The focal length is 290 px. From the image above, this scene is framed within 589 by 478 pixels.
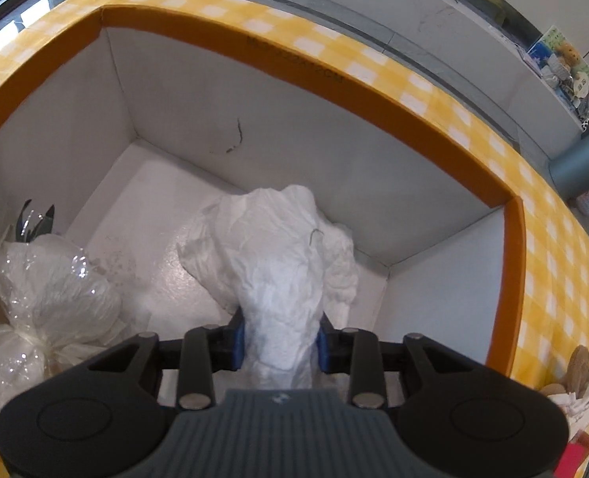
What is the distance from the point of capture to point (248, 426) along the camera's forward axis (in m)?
0.05

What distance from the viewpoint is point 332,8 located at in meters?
1.05

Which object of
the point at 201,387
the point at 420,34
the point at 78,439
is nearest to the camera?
the point at 78,439

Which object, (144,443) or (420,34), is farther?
(420,34)

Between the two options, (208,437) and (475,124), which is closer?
(208,437)

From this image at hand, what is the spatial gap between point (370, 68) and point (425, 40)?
47.52 inches

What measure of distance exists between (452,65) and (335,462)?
156.1 centimetres

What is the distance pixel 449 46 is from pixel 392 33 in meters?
0.28

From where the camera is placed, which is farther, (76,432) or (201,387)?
(201,387)

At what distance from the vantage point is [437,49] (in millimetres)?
1063

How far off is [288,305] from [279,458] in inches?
2.57

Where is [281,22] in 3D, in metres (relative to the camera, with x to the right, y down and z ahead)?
(-0.012, -0.247, 0.272)

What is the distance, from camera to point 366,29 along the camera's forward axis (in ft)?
3.40

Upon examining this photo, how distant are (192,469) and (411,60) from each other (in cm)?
137.2

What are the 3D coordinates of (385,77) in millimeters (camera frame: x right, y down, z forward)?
(97, -172, 270)

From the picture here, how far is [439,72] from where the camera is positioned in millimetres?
1058

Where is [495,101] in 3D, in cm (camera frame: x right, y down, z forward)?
(100.9, -68.8, 111.1)

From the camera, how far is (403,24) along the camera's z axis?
1033mm

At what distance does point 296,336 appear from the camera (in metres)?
0.10

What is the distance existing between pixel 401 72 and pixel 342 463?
35.2 centimetres

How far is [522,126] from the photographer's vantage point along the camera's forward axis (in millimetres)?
1113

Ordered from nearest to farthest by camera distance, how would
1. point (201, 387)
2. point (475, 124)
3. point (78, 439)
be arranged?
point (78, 439) < point (201, 387) < point (475, 124)

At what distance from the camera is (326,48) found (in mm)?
267
